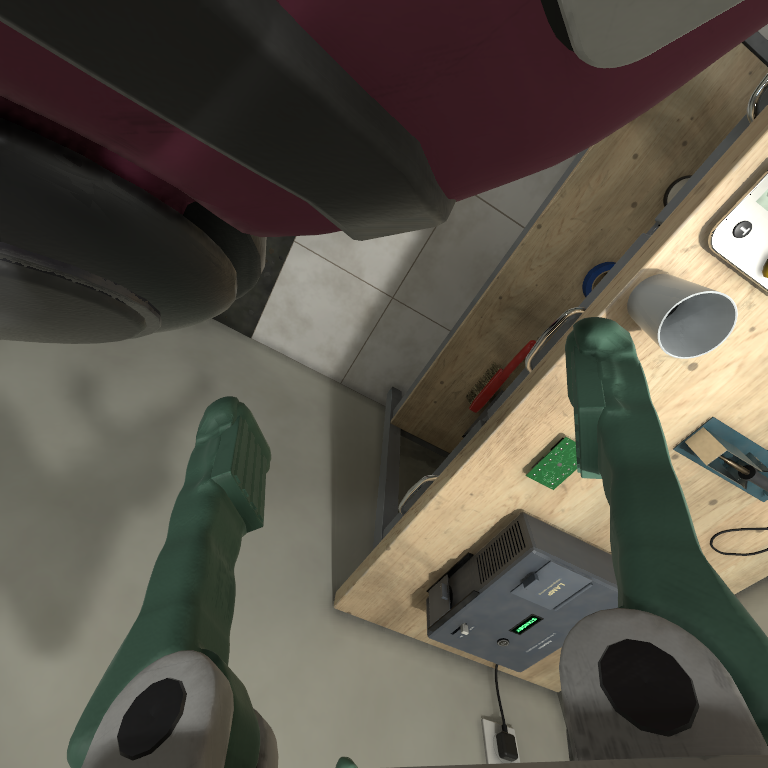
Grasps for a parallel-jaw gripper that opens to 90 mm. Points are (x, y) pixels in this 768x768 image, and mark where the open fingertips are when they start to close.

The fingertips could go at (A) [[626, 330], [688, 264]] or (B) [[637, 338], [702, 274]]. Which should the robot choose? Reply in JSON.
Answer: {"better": "B", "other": "slips"}

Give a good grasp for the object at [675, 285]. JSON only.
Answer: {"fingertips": [[648, 347], [715, 281]]}

